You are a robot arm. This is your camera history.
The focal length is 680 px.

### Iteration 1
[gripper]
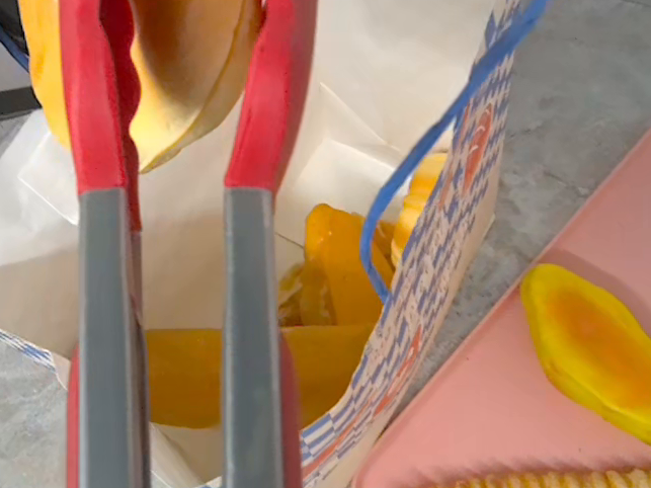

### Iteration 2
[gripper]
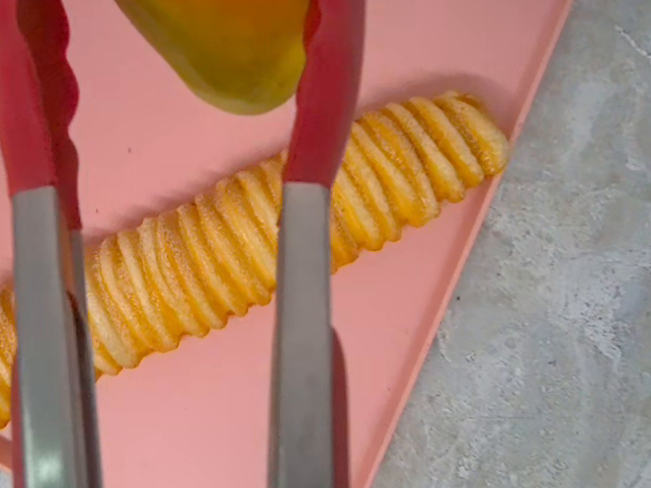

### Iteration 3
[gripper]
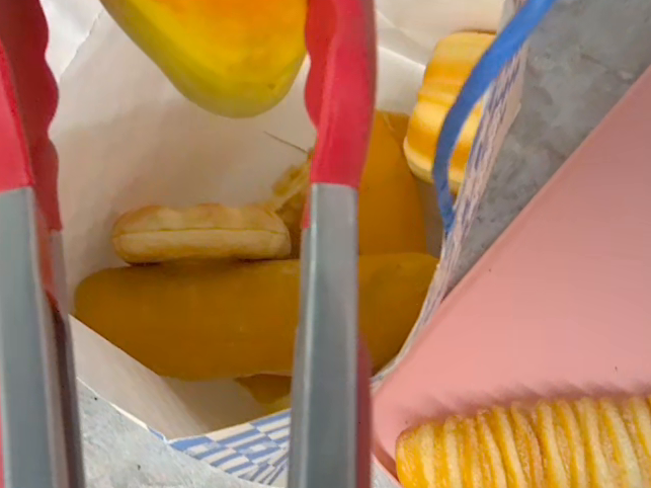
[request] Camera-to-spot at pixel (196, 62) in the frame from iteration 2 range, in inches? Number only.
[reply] 5
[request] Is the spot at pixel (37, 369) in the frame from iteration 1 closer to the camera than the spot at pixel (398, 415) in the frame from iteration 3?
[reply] No
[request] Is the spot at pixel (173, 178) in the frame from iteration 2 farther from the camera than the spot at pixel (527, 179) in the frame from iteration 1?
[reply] No
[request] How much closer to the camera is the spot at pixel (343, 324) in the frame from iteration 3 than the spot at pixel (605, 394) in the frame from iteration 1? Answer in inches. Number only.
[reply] 15
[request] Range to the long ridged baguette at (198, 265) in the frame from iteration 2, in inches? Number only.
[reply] 13
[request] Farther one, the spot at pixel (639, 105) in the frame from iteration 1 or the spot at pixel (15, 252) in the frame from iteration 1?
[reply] spot at pixel (639, 105) in the frame from iteration 1
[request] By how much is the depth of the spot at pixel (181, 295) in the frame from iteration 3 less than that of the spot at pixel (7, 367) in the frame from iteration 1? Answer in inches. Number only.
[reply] 8
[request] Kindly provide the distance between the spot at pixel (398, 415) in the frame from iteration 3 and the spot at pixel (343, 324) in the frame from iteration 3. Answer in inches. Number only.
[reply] 14
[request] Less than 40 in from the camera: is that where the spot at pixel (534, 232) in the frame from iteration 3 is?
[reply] Yes
